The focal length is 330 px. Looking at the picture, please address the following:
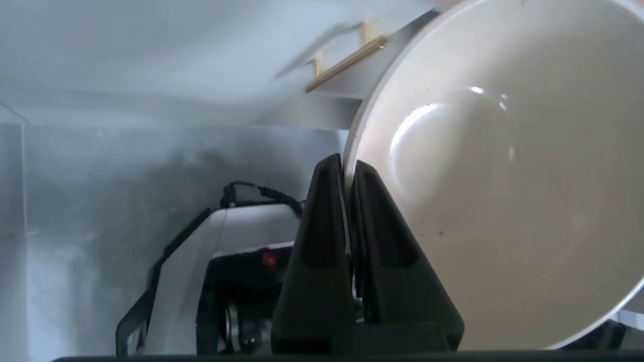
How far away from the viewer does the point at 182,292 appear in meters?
0.65

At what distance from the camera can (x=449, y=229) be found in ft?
0.55

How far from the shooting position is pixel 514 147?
0.540ft

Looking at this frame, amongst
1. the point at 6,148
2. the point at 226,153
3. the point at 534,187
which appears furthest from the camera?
the point at 226,153

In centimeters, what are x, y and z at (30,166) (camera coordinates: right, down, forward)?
(-58.8, -3.6, 65.4)

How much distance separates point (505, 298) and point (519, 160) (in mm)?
68

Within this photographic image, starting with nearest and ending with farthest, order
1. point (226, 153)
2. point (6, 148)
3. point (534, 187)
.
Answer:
point (534, 187) → point (6, 148) → point (226, 153)

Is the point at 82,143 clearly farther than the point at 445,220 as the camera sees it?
Yes

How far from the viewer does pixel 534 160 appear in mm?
162

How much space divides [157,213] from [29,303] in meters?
0.30

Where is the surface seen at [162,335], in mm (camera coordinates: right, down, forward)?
(-311, 297, 636)

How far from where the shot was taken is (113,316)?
0.77 m

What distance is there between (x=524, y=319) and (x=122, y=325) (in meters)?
0.71

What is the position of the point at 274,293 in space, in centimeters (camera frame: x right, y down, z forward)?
(-10.8, 25.0, 75.1)

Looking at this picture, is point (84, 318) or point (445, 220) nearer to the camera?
point (445, 220)

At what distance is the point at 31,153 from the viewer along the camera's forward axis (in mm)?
655

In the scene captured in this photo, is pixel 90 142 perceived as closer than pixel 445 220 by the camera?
No

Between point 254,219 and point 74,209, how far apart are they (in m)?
0.38

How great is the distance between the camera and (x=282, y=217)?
773 mm

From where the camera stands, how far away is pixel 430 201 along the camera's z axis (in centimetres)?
16.6

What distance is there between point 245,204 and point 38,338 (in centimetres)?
53.0

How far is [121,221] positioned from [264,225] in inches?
13.02

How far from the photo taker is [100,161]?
71.6 cm
